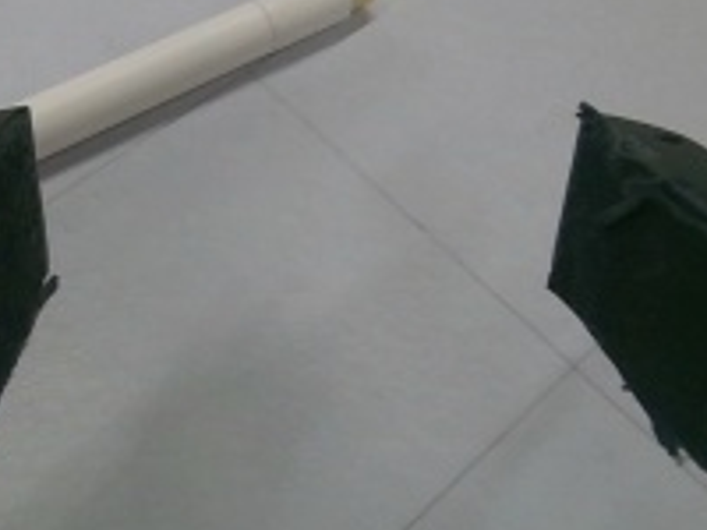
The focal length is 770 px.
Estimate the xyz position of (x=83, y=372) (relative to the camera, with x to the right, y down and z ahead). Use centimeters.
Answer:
(-5.0, 2.0, 13.7)

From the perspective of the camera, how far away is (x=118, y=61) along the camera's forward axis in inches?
6.24

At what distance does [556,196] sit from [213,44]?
79 mm

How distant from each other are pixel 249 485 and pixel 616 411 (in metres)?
0.066

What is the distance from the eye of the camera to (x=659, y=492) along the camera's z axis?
137 millimetres

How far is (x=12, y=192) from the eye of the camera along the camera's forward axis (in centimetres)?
9.3

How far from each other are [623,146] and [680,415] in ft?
0.106

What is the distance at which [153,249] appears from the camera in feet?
0.490

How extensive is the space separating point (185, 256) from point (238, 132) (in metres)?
0.032

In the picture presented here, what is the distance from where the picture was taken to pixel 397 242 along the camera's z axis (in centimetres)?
15.5

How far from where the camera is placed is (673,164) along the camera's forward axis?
0.312 feet

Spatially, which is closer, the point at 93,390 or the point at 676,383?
the point at 676,383

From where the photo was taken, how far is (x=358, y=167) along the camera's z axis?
162 millimetres

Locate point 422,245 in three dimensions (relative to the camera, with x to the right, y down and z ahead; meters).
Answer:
(0.013, -0.004, 0.155)

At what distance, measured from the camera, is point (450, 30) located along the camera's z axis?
0.182 metres

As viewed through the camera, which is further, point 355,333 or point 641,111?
point 641,111

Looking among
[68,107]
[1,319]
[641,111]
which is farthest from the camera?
[641,111]

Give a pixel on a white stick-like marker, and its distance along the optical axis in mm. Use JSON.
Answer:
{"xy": [86, 104], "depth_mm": 154}
